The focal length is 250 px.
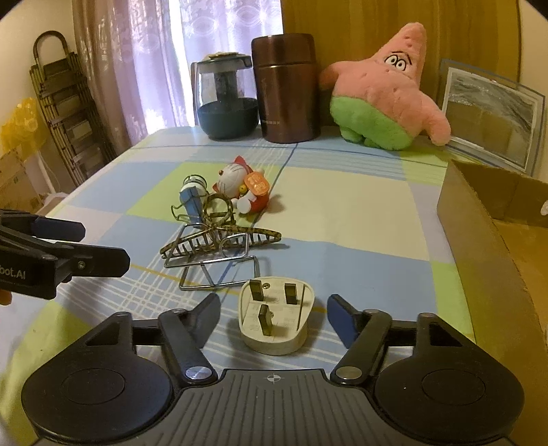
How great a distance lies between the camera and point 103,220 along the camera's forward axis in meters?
0.29

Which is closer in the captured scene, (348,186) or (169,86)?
(348,186)

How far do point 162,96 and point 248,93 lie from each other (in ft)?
4.18

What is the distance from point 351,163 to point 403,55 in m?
0.22

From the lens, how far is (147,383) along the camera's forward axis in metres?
0.05

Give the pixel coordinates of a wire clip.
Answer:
[219,266]

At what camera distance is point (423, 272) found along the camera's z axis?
0.612 feet

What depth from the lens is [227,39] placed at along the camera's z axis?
105.8 centimetres

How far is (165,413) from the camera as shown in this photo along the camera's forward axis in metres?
0.04

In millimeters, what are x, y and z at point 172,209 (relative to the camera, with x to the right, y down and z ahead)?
(-118, -32, 287)

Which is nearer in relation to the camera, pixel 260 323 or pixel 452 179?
pixel 260 323

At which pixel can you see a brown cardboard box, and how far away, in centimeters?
[486,219], 13.1 centimeters

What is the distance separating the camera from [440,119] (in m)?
0.30

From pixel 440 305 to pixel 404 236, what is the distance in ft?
0.27

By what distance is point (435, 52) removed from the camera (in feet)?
1.01

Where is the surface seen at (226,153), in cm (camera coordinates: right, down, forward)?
(-7.6, -13.8, 40.6)

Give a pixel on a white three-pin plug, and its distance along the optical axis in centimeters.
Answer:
(274,317), 15.1 centimeters

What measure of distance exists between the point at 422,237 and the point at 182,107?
60.89 inches

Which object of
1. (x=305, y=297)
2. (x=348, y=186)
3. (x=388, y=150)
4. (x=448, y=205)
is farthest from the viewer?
(x=388, y=150)

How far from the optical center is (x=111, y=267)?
0.14 metres
